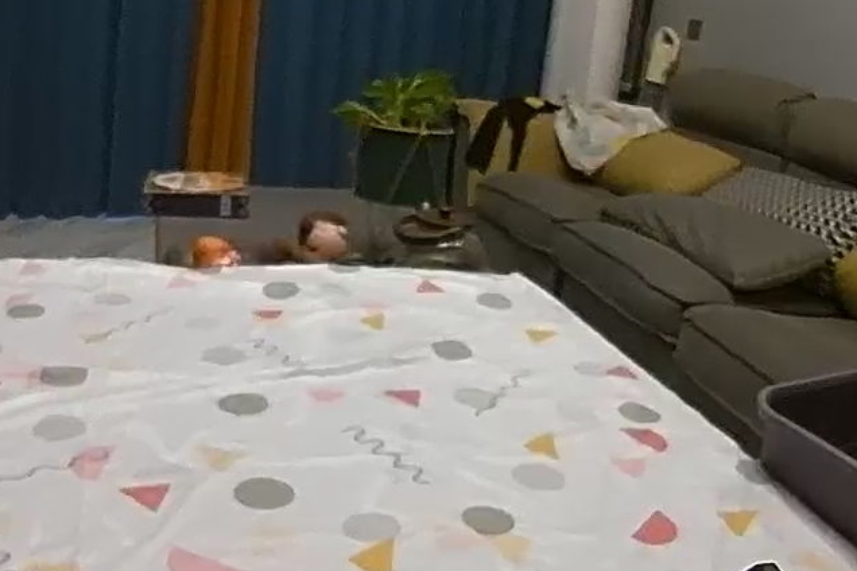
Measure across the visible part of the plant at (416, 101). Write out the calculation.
True size ≈ 22.8 cm
Opposite edges: (348, 101), (457, 101)
Apparent size = 457 - 348 = 109 px
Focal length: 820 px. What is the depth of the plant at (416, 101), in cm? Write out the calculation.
Depth = focal length × true size / apparent size = 820 × 22.8 / 109 = 171.5 cm
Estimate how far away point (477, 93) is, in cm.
357.1
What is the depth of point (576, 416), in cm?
56.5
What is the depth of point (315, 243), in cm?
155.8
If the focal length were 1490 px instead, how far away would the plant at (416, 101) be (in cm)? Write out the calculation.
Depth = focal length × true size / apparent size = 1490 × 22.8 / 109 = 311.7 cm
